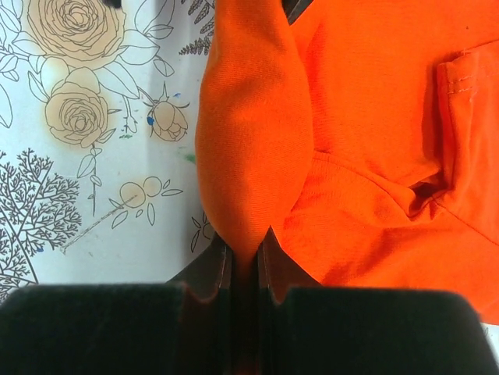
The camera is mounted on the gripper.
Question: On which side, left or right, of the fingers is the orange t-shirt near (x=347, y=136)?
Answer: From what I can see, right.

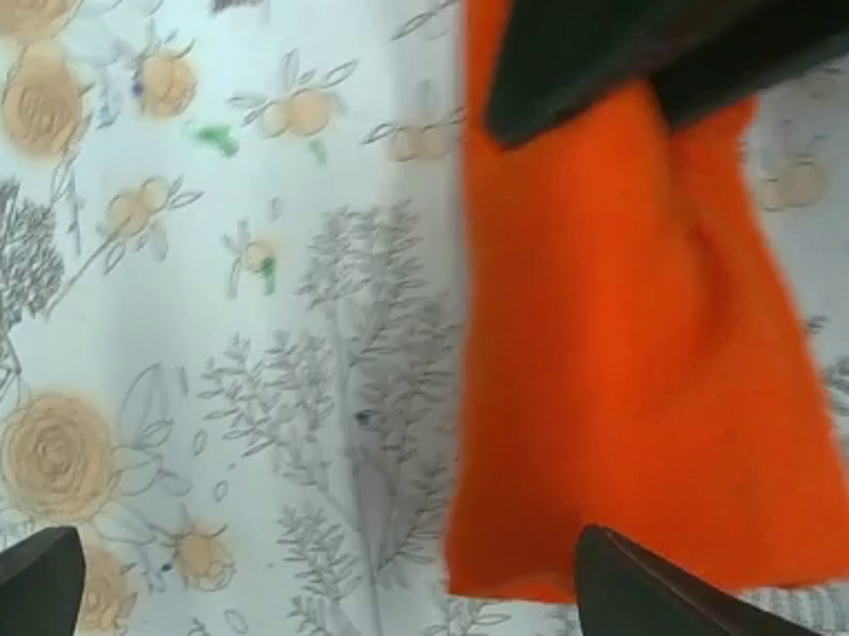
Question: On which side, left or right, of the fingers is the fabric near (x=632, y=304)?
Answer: From what I can see, right.

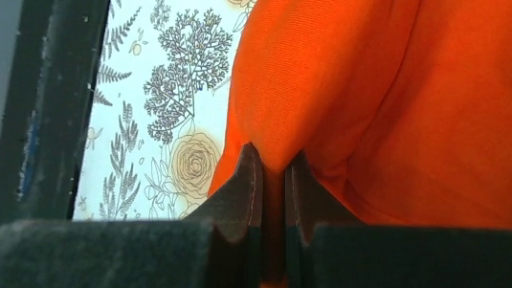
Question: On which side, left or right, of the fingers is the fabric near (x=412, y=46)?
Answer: From what I can see, right.

